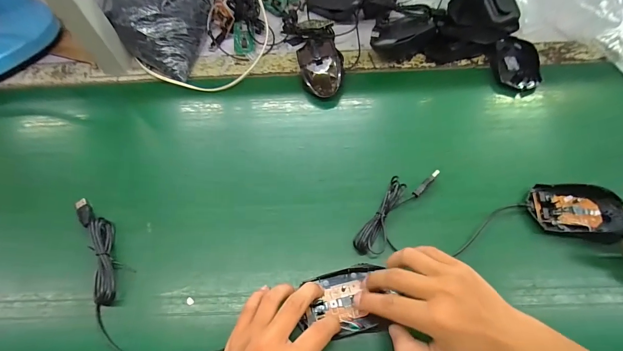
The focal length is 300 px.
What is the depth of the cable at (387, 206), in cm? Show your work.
Edge pixels: (439, 170), (357, 252)
Physical size ≈ 13.7 cm
Size in pixels = √((439 − 357)² + (252 − 170)²) = 116 px
Distance from the camera = focal length × physical size / size in pixels = 300 × 13.7 / 116 = 35.4 cm
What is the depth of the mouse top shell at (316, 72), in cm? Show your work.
Edge pixels: (320, 38), (320, 98)
Physical size ≈ 9.0 cm
Size in pixels = 98 − 38 = 60 px
Distance from the camera = focal length × physical size / size in pixels = 300 × 9.0 / 60 = 45.0 cm
